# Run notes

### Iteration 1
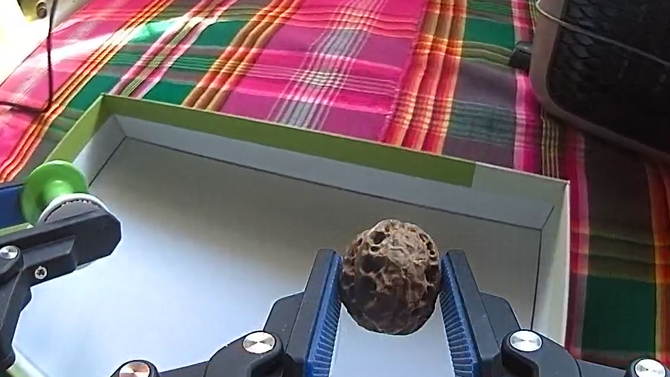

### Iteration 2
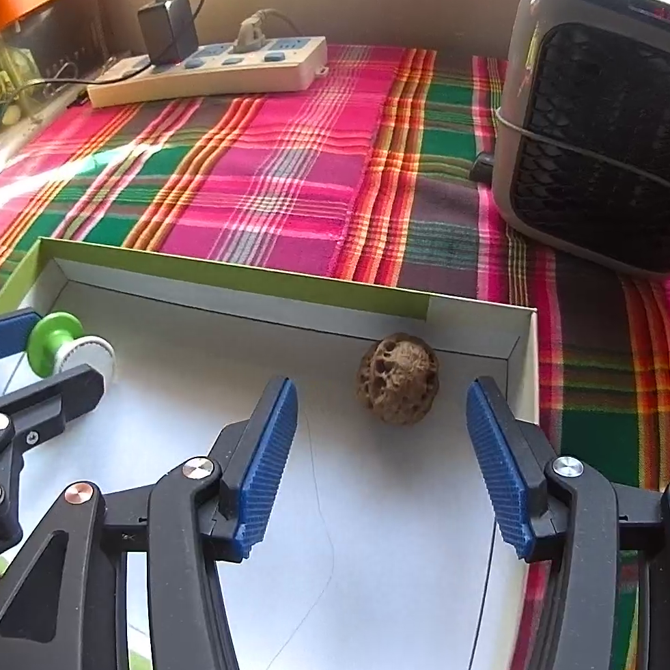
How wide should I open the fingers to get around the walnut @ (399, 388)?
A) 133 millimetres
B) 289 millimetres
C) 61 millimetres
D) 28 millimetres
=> D
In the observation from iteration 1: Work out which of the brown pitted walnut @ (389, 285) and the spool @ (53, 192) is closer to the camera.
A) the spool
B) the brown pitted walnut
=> B
